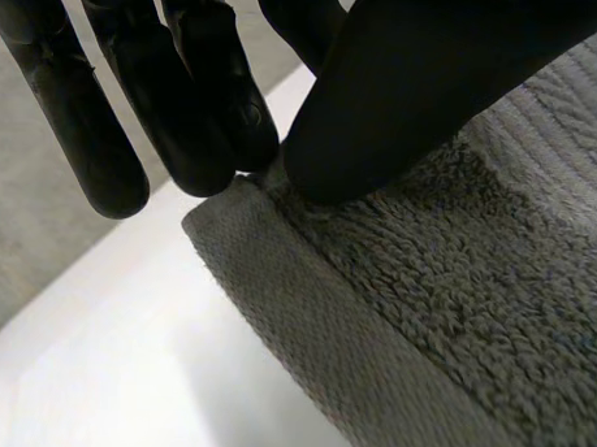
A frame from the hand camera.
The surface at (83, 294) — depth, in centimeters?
49 cm

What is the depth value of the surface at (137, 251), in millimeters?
496 mm

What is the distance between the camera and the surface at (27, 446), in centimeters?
35 cm

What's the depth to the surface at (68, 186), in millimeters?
539 mm

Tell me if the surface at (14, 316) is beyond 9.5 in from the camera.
Yes

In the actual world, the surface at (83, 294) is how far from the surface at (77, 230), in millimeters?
98 mm

